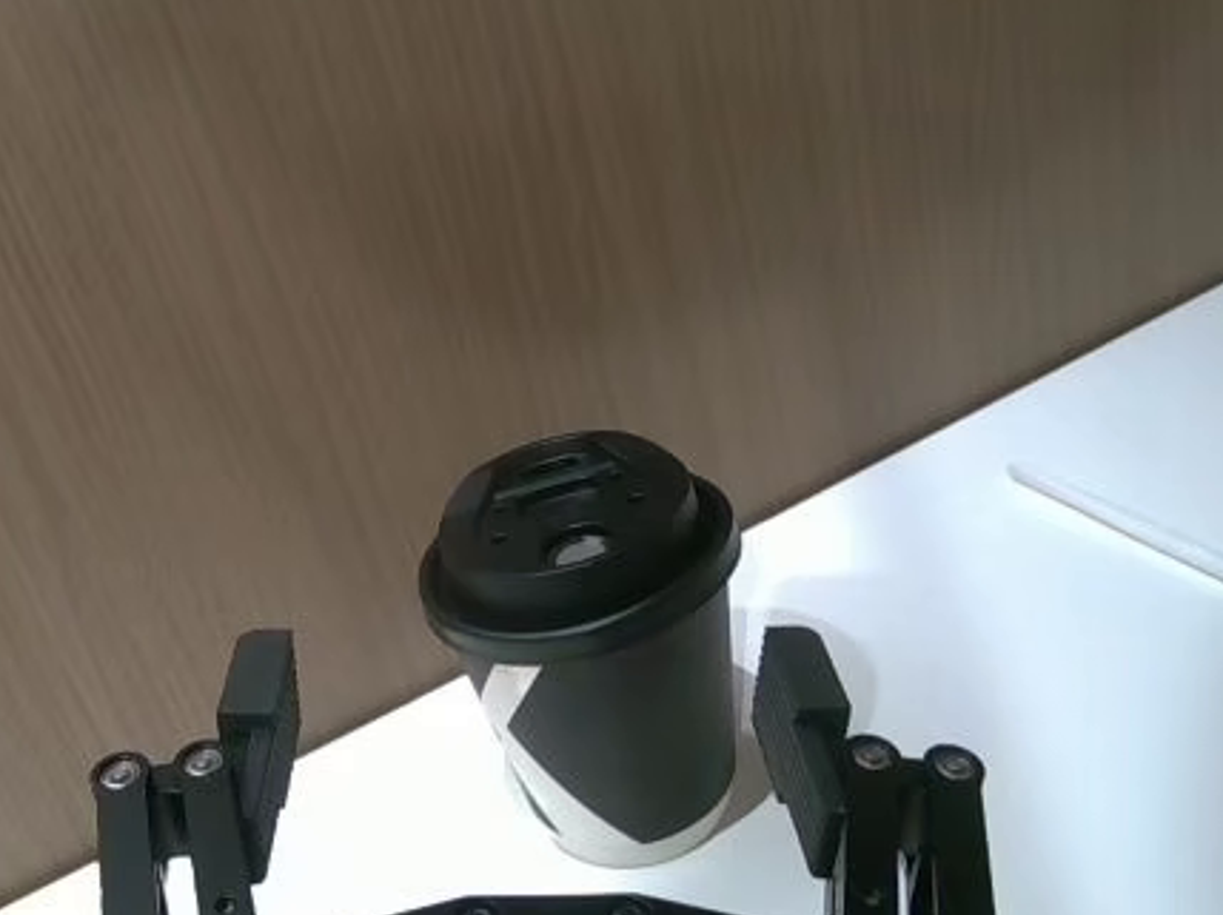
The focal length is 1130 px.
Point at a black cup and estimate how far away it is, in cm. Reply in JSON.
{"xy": [577, 571], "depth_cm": 28.0}
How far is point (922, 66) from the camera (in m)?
0.442
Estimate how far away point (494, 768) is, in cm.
38.6
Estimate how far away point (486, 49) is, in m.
0.367
